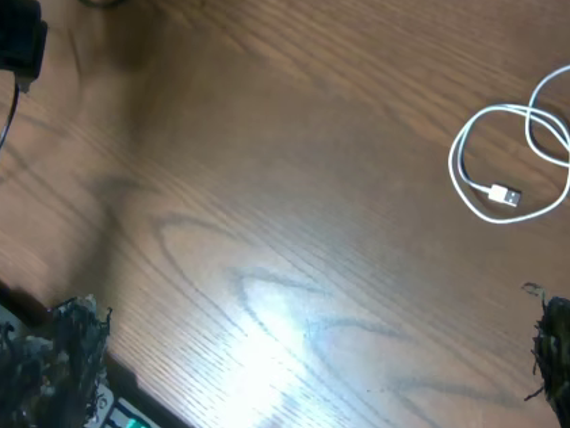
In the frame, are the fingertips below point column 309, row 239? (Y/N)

Y

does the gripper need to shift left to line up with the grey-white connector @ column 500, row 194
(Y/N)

N

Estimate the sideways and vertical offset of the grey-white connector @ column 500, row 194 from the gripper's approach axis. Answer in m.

right by 0.175 m; down by 0.107 m

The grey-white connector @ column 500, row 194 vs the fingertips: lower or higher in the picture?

higher

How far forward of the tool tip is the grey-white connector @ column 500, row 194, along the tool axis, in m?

~0.295 m

